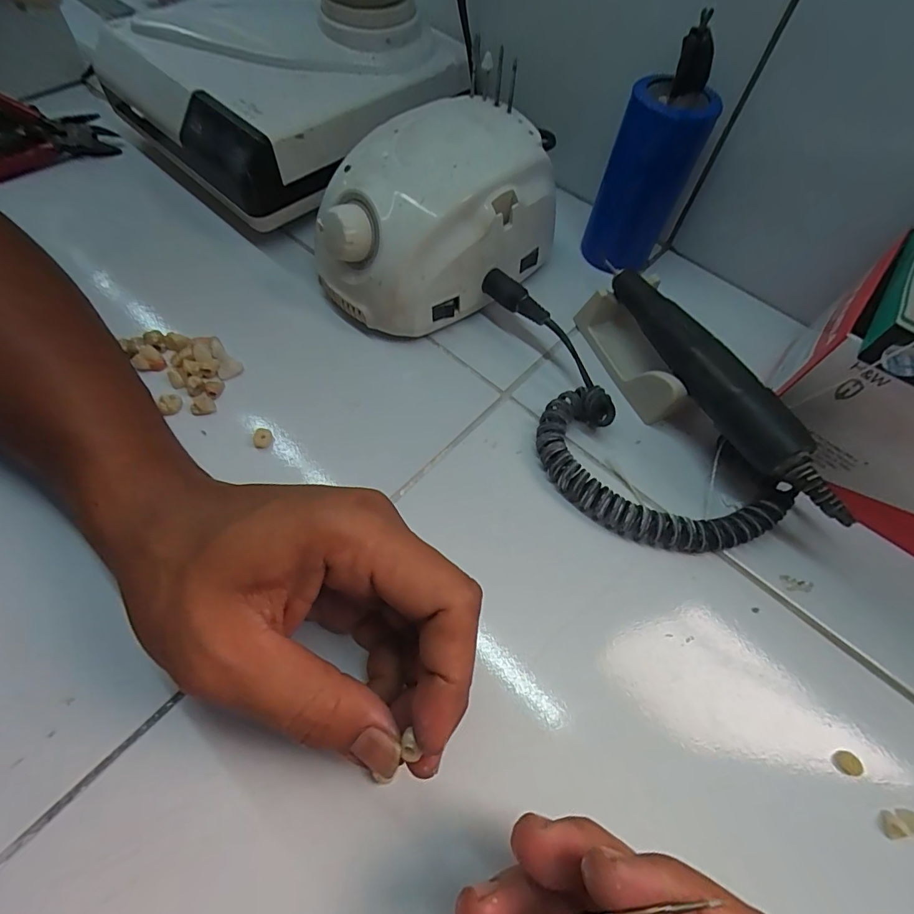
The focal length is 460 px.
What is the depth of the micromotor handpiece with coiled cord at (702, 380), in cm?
25.0
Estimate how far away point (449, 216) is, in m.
0.236
